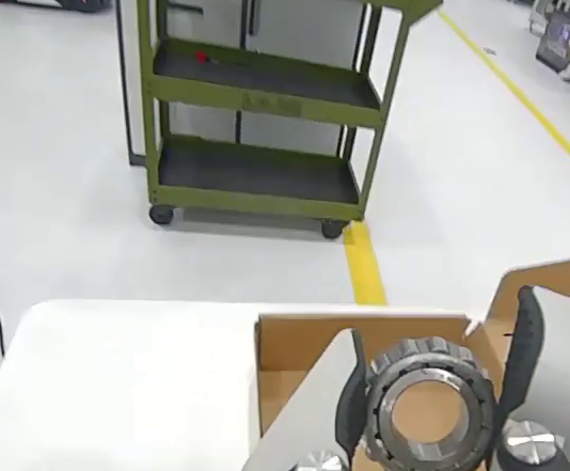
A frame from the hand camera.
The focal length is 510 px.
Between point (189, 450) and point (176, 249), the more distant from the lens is point (176, 249).
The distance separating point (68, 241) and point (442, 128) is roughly 1.68 m.
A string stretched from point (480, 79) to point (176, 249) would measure 2.38 m.
